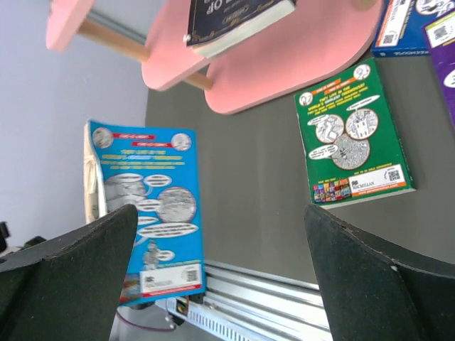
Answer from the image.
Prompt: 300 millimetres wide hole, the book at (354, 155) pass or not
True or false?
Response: True.

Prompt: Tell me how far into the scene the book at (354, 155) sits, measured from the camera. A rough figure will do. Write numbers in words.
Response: Three hundred ninety-six millimetres.

